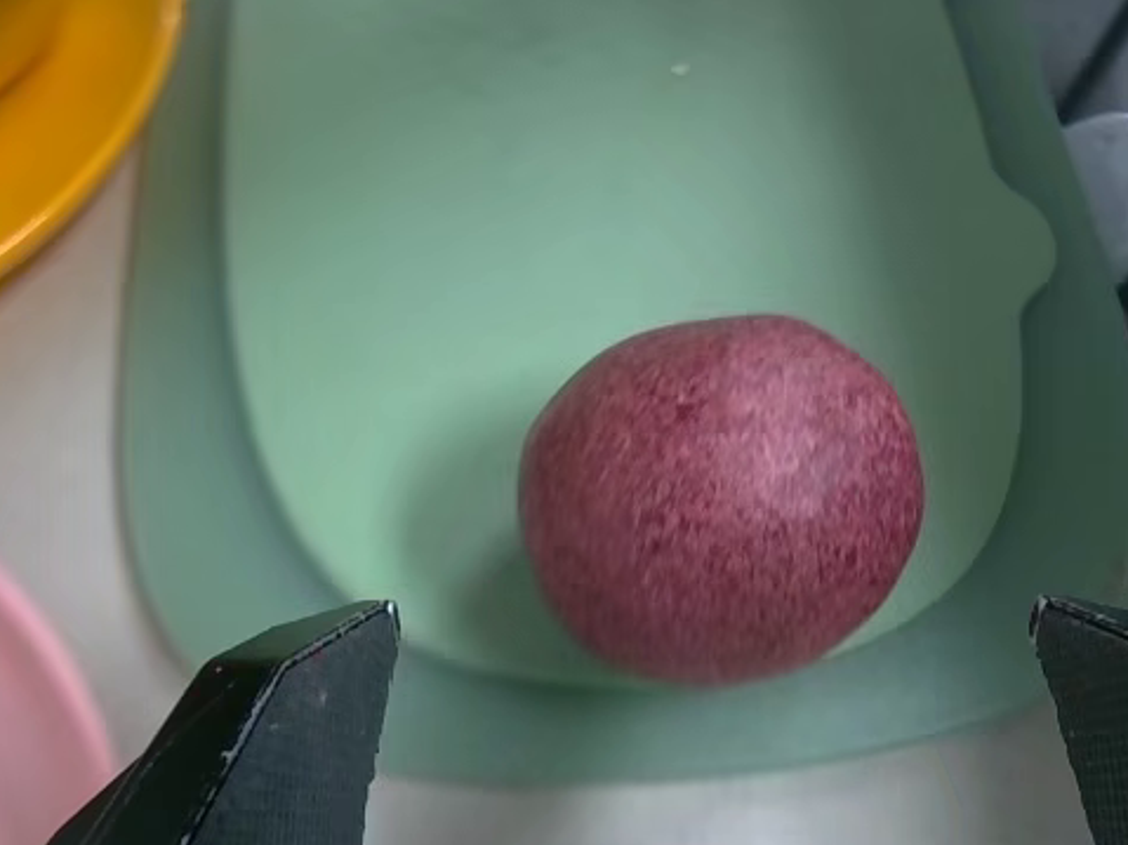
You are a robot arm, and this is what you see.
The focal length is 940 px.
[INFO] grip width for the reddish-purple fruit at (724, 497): 6.0 cm
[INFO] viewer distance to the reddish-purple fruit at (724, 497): 12.2 cm
